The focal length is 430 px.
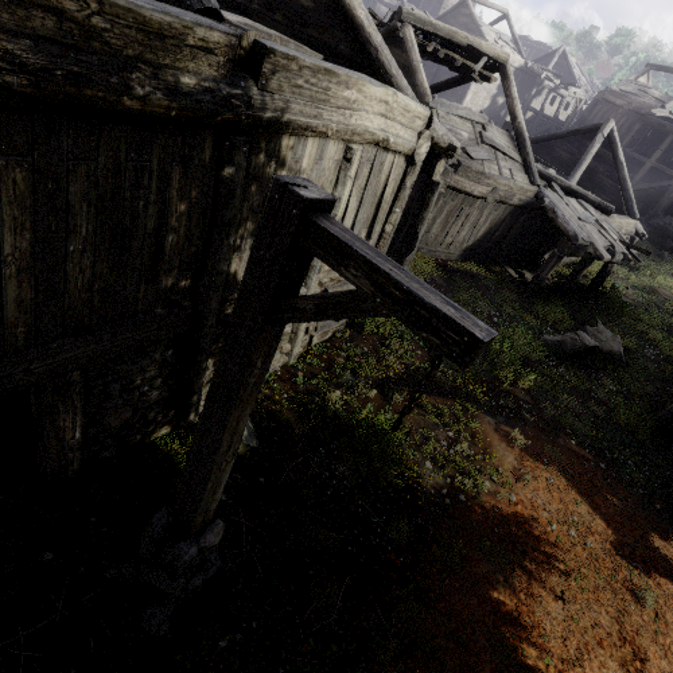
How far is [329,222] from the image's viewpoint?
248 cm

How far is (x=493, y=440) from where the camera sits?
890 centimetres

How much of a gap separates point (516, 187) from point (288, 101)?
12401mm

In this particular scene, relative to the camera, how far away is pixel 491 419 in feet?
30.9

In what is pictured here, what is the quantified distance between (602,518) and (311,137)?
28.1 ft

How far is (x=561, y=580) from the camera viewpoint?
693cm

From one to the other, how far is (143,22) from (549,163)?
25982 millimetres

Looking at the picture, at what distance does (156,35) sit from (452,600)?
7255 mm

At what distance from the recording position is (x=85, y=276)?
3.99 m

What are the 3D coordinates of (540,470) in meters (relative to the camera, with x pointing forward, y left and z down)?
(8.67, -4.09, 2.67)

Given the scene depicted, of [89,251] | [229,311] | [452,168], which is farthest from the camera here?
[452,168]

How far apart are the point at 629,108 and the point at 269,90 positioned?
3745 cm

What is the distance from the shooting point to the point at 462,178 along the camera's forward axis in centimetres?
1324

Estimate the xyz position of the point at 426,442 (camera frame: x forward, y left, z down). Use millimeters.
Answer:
(8194, -1698, 1979)

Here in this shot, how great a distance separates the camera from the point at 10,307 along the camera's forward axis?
360 centimetres

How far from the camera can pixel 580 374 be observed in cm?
1239

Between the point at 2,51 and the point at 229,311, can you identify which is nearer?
the point at 2,51

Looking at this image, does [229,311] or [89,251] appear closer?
[89,251]

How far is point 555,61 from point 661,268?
31.2m

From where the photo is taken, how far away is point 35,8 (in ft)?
8.65

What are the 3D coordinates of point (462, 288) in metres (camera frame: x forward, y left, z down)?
(13.66, -4.05, -1.55)

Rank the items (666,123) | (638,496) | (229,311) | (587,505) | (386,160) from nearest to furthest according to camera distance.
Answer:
(229,311)
(386,160)
(587,505)
(638,496)
(666,123)

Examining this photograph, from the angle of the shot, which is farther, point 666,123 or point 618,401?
point 666,123
